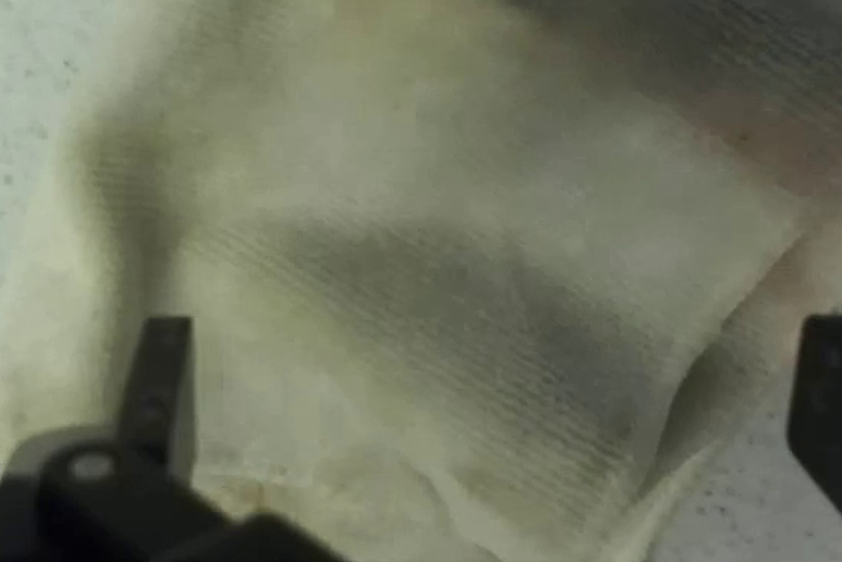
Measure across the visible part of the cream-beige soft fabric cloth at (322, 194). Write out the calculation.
True span ≈ 14.7 cm
Edge pixels: (93, 80), (746, 406)
Span in the image = √((746 - 93)² + (406 - 80)²) = 730 px
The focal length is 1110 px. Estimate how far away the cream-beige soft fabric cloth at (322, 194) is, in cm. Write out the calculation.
Distance from the camera = focal length × true span / span in the image = 1110 × 14.7 / 730 = 22.4 cm
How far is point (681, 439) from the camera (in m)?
0.231
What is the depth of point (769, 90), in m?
0.194
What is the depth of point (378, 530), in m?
0.252
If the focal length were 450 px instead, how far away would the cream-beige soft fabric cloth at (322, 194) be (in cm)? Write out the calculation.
Distance from the camera = focal length × true span / span in the image = 450 × 14.7 / 730 = 9.1 cm
